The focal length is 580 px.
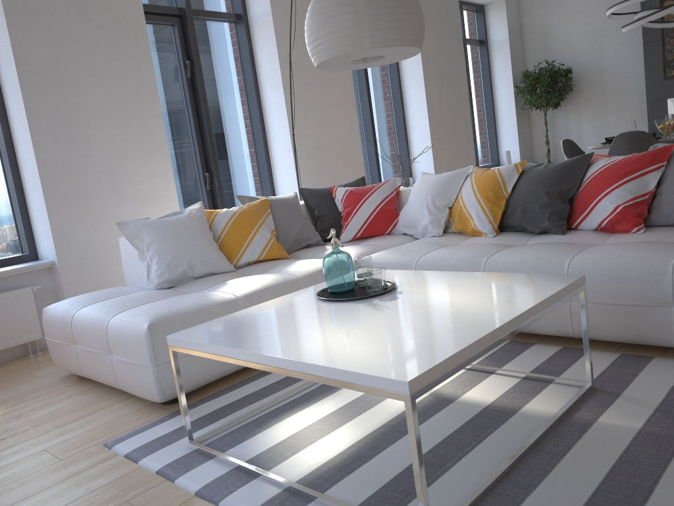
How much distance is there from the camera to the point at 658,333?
2352 mm

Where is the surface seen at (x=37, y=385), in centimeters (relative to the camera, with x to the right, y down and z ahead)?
(-167, 74, 326)

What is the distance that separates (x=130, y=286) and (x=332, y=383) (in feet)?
8.01

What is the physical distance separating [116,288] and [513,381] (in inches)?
89.9

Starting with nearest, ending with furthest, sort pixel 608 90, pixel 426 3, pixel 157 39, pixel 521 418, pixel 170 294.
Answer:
pixel 521 418
pixel 170 294
pixel 157 39
pixel 426 3
pixel 608 90

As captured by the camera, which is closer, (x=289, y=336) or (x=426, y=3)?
(x=289, y=336)

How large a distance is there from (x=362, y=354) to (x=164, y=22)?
14.4ft

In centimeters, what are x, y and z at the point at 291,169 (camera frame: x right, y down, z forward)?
(-43, -79, 557)

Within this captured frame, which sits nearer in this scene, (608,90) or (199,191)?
(199,191)

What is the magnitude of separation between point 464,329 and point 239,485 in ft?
2.84

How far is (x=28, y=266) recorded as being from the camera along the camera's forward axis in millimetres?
3898

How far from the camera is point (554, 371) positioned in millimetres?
2384

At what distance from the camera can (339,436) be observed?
6.85 ft

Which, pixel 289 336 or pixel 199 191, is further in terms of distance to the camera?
pixel 199 191

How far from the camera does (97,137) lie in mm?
4174

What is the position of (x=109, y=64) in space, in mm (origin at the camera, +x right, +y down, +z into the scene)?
(-1651, -1369, 4238)

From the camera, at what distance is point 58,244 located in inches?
157

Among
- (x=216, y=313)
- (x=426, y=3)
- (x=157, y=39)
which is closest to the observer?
(x=216, y=313)

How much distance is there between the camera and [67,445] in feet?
7.81

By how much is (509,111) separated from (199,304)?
727cm

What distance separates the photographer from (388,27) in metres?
2.65

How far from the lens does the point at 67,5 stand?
4022mm

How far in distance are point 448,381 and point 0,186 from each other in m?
3.47
